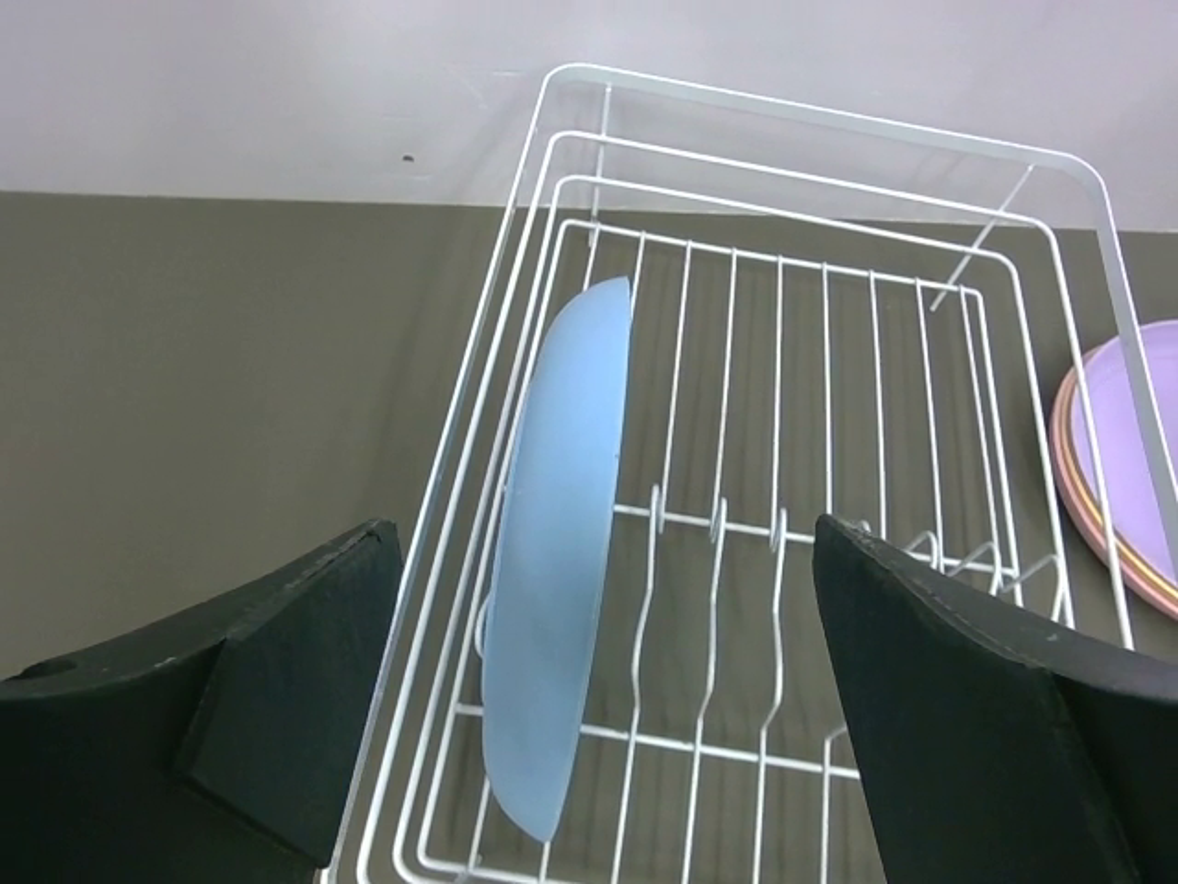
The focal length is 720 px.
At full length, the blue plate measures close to 16.6 cm.
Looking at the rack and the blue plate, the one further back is the rack.
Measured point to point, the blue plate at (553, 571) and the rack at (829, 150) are 38.2 cm apart.
